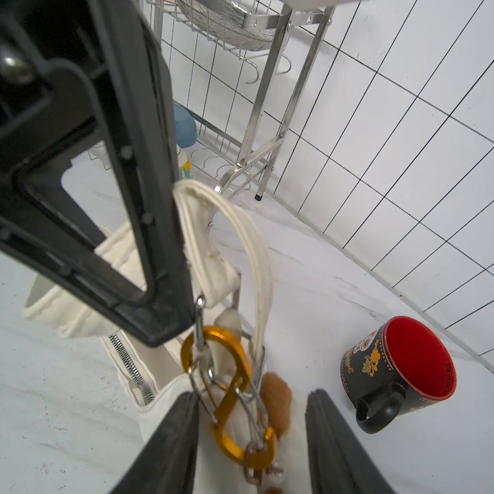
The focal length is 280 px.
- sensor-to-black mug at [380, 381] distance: 35.9 centimetres
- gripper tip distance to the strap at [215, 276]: 4.5 centimetres
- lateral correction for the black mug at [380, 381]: Right
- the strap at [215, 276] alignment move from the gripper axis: 1.2 centimetres to the left; 4.2 centimetres up
